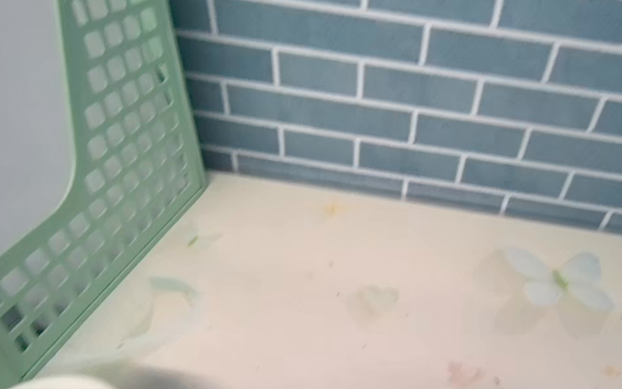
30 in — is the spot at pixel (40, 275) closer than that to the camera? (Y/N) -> Y.
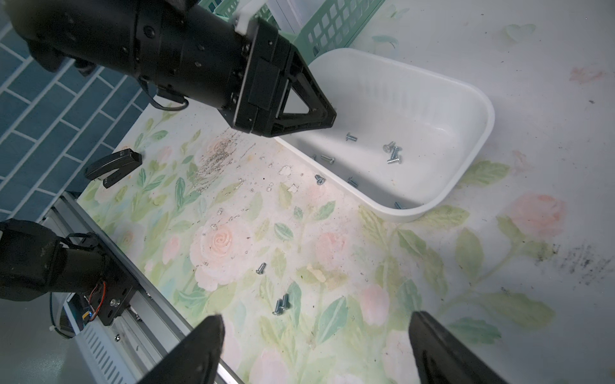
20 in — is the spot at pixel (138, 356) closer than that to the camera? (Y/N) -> Y.
